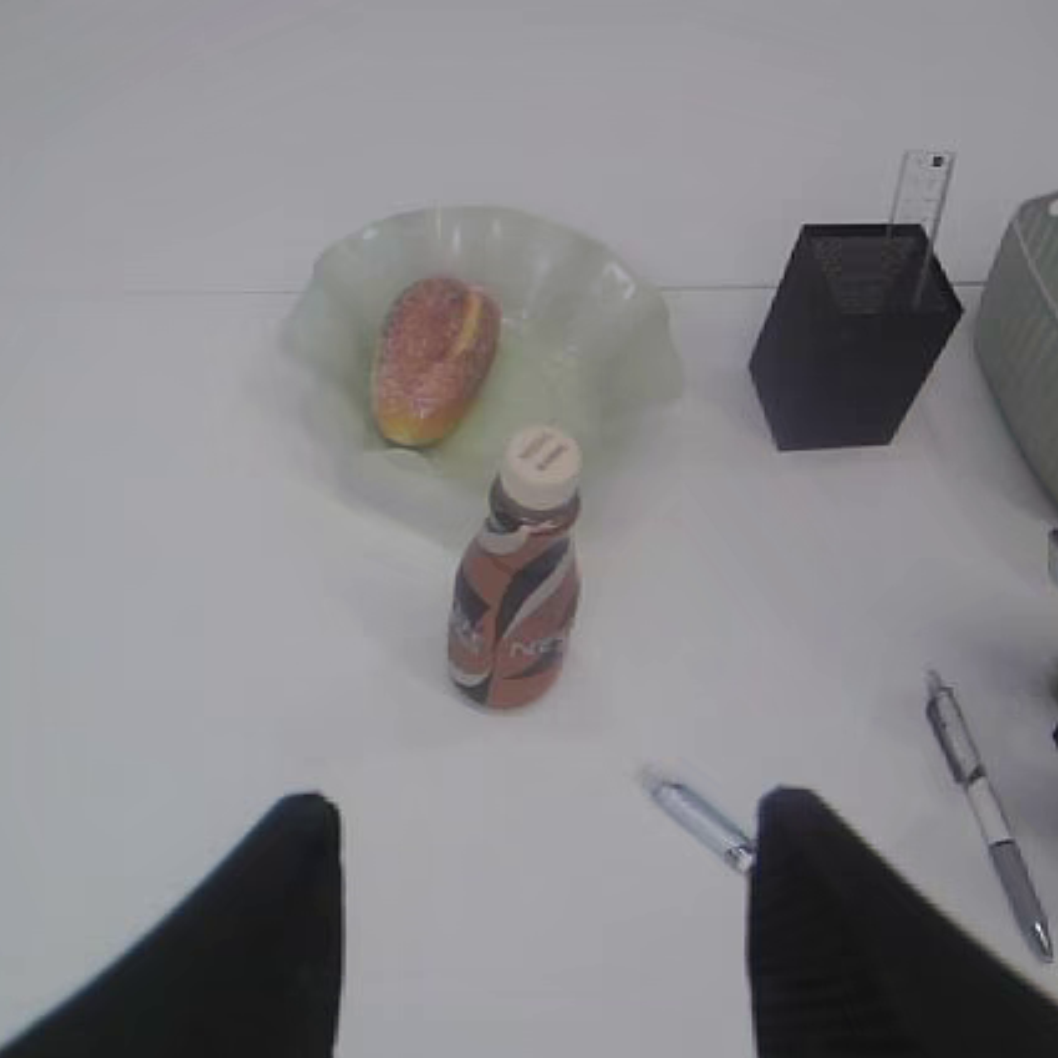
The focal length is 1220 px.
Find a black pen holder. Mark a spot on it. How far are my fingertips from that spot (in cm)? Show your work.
Where the fingertips would meet: pixel (547, 880), depth ~ 12.0 cm
Black pen holder: pixel (862, 317), depth ~ 63.1 cm
Forward = object depth - fingertip depth = 63.1 - 12.0 = 51.1 cm
Right of the fingertips ~ 17.1 cm
Down from the fingertips ~ -15.5 cm
Straight-line distance = sqrt(forward**2 + right**2 + down**2) = sqrt(51.1**2 + 17.1**2 + (-15.5)**2) = 56.1 cm
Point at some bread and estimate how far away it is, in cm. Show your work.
Position in the image: (441, 324)
Edge pixels: (405, 443), (458, 283)
Apparent size = sqrt((458 - 405)**2 + (443 - 283)**2) = 169 px
Actual size ~ 9.5 cm
Distance from the camera = focal length * actual size / apparent size = 1220 * 9.5 / 169 = 68.6 cm
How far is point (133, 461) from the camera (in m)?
0.660
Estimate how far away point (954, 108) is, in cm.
93.8
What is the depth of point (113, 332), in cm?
71.2
